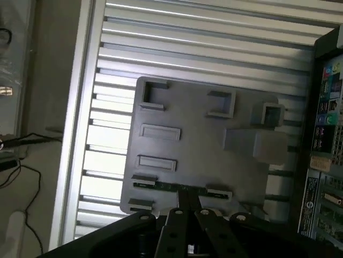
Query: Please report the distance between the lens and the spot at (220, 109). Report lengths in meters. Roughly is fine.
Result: Approximately 0.32 meters.
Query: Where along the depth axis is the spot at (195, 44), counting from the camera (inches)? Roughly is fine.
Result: Somewhere near 13 inches.
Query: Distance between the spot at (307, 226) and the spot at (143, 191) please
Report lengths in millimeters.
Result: Looks like 246 millimeters.
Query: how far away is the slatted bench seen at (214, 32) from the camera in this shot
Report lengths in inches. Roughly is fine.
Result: 13 inches.
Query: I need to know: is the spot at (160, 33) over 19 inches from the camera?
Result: no
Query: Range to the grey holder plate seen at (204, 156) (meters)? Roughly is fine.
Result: Maybe 0.32 meters.
